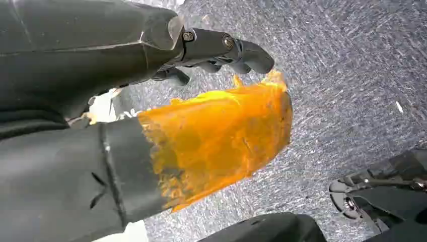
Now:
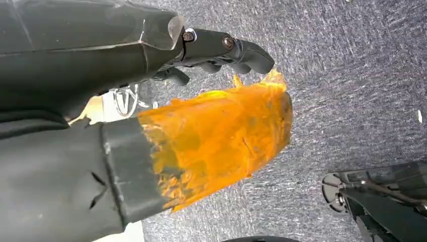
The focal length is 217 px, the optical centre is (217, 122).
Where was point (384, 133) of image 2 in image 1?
[373, 130]
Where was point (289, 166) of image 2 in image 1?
[294, 182]
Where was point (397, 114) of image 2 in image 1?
[378, 109]
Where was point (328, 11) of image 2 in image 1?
[293, 34]
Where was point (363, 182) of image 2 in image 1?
[366, 180]
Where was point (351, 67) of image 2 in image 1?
[326, 76]
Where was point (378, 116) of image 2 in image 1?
[363, 114]
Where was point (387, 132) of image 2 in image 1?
[375, 128]
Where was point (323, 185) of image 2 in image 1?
[330, 194]
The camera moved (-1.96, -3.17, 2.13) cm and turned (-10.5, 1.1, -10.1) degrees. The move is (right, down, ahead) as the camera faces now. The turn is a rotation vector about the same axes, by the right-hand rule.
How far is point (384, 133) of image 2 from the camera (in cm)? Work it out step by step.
In image 1: (373, 130)
Lens distortion: small
Without the rotation = (373, 130) rotated by (10.5, -1.1, 10.1) degrees = (366, 117)
Parallax in x = 366 − 384 = -18 px
Pixels from centre = 366 − 217 = 149 px
Depth = (focal length × move right − pixels from centre × move ahead) / parallax = (217 × (-1.96) − 149 × 2.13) / (-18) = (-425.32 − 317.37) / (-18) = -742.69 / (-18) = 41.3 cm
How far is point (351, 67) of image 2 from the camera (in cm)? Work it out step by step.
In image 1: (326, 76)
Lens distortion: small
Without the rotation = (326, 76) rotated by (10.5, -1.1, 10.1) degrees = (336, 54)
Parallax in x = 336 − 351 = -15 px
Pixels from centre = 336 − 217 = 119 px
Depth = (focal length × move right − pixels from centre × move ahead) / parallax = (217 × (-1.96) − 119 × 2.13) / (-15) = (-425.32 − 253.47) / (-15) = -678.79 / (-15) = 45.3 cm
